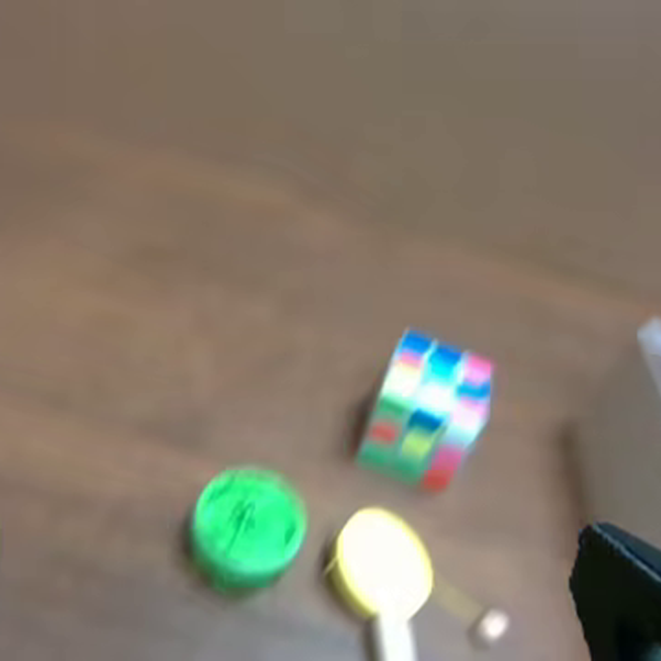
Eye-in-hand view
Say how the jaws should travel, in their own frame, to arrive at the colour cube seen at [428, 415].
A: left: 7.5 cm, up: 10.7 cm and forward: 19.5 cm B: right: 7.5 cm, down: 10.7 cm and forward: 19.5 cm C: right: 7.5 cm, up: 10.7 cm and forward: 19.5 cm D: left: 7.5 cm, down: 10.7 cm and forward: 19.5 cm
B
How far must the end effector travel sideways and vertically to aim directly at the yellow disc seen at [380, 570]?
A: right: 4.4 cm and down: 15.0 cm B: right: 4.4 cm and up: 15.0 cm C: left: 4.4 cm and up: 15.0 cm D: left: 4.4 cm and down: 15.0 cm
A
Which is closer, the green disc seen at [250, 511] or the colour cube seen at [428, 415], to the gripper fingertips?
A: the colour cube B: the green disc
B
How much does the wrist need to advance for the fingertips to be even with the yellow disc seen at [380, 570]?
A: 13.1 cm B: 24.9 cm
A
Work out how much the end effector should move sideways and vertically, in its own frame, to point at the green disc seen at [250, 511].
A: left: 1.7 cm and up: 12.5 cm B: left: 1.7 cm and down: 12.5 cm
B
